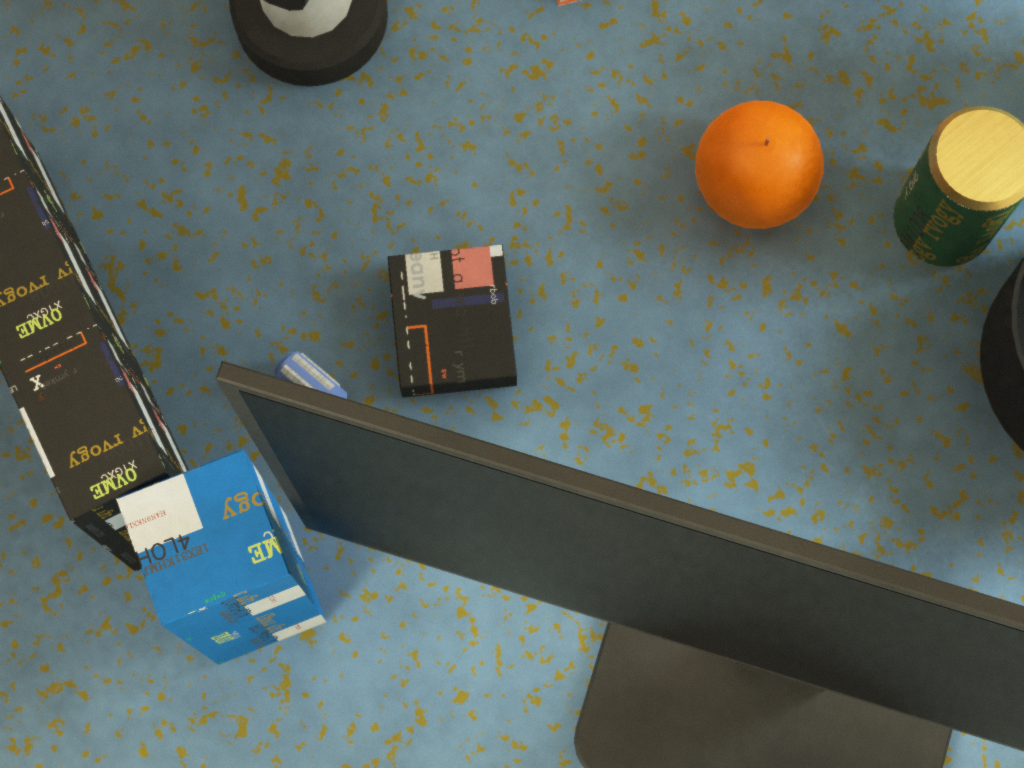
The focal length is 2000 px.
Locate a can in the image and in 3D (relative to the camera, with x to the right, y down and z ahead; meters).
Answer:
(962, 187), at (0.267, -0.116, 1.183)

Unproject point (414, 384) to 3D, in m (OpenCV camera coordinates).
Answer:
(-0.061, 0.000, 1.253)

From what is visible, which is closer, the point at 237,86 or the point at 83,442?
the point at 83,442

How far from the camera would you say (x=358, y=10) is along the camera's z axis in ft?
4.278

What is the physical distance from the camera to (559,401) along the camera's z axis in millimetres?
1278

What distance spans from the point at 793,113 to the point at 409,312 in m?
0.272

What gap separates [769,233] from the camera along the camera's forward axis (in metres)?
1.304

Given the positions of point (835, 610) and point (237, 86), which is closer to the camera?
point (835, 610)

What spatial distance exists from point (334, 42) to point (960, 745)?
23.44 inches

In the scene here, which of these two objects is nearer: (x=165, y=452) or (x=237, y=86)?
(x=165, y=452)

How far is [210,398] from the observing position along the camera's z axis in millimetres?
1278

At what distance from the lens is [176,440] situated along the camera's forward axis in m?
1.272

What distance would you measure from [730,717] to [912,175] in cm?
35.4

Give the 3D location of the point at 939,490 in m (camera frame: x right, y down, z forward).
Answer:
(0.270, 0.067, 1.264)

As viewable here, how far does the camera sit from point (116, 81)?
4.363 feet

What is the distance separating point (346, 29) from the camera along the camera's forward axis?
130.1 cm

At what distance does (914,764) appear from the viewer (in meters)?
1.214

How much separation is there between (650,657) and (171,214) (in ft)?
1.388
